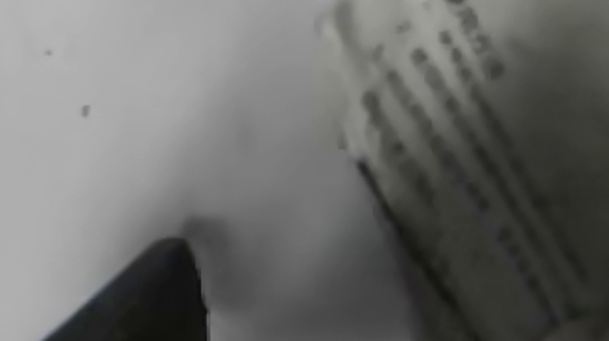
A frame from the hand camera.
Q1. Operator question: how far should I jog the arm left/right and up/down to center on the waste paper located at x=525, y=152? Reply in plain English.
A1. Shift 1.0 centimeters to the right and 3.0 centimeters up.

